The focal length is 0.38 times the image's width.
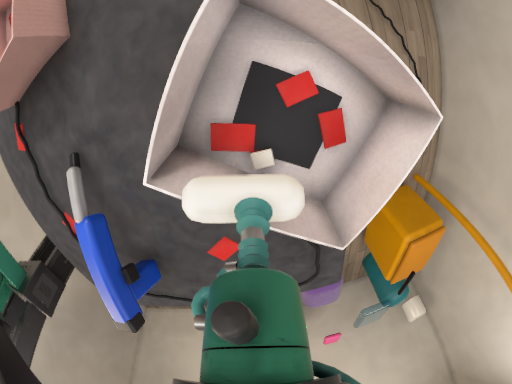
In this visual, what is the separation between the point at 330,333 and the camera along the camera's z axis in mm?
1498

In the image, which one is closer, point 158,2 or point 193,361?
point 158,2

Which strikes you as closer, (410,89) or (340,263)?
(410,89)

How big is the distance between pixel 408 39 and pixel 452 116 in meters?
0.622

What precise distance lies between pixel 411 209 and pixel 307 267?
104.6 centimetres

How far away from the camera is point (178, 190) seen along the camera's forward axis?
185 millimetres

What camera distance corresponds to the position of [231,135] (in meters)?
0.249

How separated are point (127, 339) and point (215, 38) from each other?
288.2cm

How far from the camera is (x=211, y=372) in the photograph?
0.126ft

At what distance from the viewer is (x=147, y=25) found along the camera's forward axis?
0.160m

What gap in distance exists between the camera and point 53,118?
0.199 m

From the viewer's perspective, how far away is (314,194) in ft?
1.041

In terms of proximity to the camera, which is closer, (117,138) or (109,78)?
(109,78)

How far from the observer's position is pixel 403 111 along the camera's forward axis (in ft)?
0.645

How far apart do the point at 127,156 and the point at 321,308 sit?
2.205 meters

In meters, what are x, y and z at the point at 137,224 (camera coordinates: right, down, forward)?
(-0.241, 0.066, 0.340)

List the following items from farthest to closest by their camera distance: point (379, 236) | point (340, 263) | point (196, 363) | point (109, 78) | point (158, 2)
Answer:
point (196, 363) → point (379, 236) → point (340, 263) → point (109, 78) → point (158, 2)

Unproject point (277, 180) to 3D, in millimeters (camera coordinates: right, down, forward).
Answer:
(14, -8, 128)

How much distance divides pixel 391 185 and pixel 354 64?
163 millimetres

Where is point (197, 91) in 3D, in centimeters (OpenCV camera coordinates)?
(-7.5, -12.9, 21.8)

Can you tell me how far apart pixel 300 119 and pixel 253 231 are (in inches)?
7.64

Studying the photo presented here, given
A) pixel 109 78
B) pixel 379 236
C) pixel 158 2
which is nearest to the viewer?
pixel 158 2

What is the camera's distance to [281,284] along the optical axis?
2.52 inches
